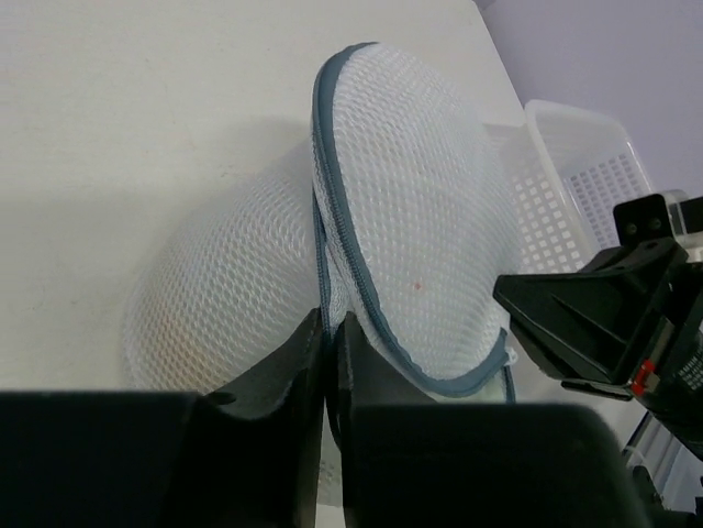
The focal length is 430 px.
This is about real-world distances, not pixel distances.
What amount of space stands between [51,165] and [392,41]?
402mm

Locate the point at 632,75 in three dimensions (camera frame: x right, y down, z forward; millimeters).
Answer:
(413, -280, 622)

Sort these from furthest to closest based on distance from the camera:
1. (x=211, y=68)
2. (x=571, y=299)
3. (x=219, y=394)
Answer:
(x=211, y=68)
(x=571, y=299)
(x=219, y=394)

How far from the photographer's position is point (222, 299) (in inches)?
6.04

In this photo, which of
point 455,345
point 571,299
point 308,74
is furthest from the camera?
point 308,74

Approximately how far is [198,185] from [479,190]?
18.2 centimetres

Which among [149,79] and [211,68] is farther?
[211,68]

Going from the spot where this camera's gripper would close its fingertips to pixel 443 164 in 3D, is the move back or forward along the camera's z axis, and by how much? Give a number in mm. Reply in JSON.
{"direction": "forward", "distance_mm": 28}

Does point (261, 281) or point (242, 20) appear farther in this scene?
point (242, 20)

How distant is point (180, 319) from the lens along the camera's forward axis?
16.1 cm

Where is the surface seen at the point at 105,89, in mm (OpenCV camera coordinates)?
(-152, -110, 265)

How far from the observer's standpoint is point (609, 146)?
2.049ft

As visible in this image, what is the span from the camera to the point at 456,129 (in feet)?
0.645

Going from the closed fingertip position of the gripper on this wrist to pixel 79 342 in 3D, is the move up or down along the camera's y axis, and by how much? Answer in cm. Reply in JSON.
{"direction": "down", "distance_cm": 2.0}

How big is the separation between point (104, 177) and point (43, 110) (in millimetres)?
47

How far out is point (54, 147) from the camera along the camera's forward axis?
23.5 cm

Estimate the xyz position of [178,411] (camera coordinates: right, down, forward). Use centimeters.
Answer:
(-1.3, 1.1, 3.3)

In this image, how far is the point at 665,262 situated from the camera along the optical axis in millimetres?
250

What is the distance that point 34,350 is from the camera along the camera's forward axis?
20.1 cm

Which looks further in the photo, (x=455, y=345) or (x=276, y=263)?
(x=455, y=345)

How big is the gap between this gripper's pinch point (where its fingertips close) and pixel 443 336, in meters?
0.047

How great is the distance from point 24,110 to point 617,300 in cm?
35.1

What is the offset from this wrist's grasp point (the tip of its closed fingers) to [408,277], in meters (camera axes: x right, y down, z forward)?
(0.026, -0.014, 0.002)

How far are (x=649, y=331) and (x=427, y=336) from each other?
15.5 centimetres

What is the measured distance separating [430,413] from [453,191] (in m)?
0.155

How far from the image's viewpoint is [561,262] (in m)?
0.415

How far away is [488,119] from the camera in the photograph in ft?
1.950
